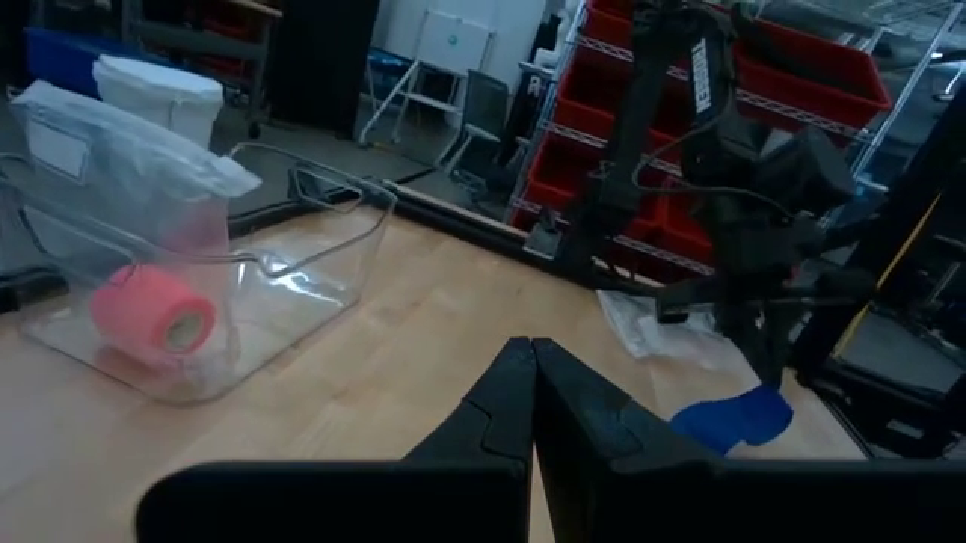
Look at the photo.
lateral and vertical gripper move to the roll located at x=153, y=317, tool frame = left: 211mm, down: 68mm
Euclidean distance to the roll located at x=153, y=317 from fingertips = 279mm
